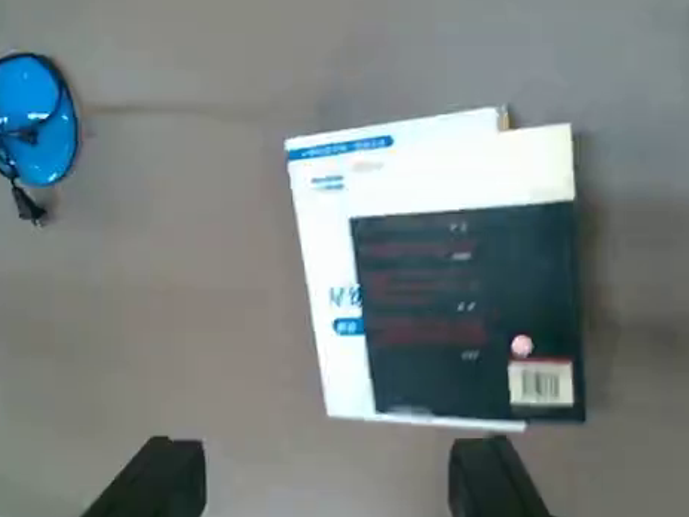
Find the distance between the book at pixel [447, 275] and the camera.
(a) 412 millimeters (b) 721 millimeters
(a)
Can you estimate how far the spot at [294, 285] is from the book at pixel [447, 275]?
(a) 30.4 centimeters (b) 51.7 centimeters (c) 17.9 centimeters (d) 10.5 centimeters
(c)
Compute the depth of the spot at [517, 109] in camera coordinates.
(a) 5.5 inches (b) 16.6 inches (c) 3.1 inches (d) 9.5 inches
(b)
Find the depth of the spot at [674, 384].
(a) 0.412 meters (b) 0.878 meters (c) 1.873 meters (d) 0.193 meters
(a)
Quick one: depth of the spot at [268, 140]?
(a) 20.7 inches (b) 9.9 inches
(a)
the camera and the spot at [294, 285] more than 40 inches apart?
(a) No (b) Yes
(a)
